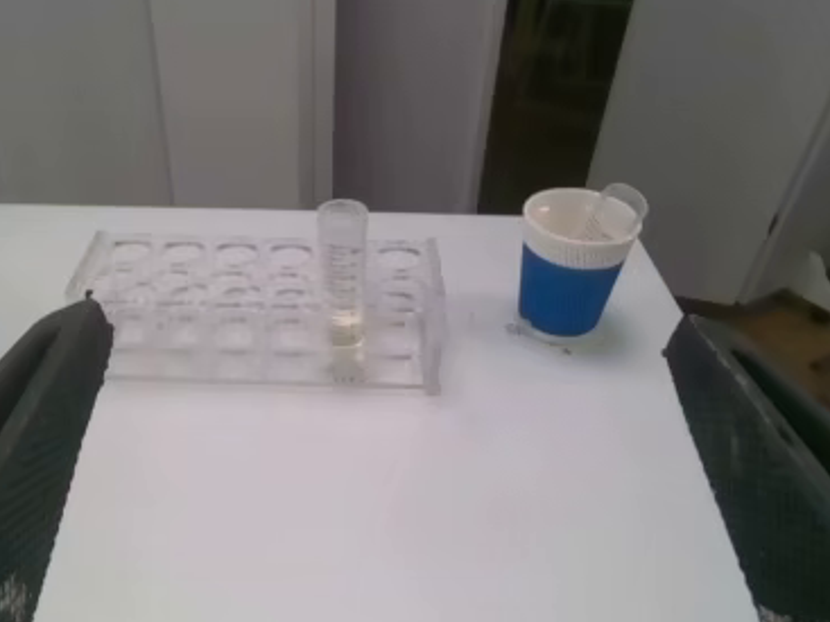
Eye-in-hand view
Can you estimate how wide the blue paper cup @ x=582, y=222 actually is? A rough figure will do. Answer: Roughly 6 cm
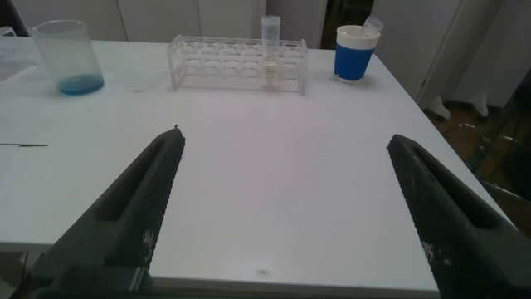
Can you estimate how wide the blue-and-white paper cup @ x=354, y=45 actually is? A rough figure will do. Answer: Roughly 6 cm
